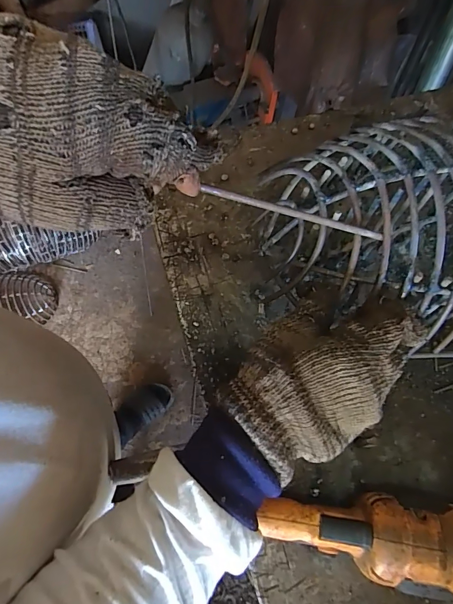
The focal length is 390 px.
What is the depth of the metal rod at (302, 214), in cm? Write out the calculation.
Opposite edges: (201, 187), (382, 238)
Physical size ≈ 13.0 cm
Size in the image = √((382 - 201)² + (238 - 187)²) = 188 px
Distance = focal length × physical size / size in the image = 390 × 13.0 / 188 = 27.0 cm
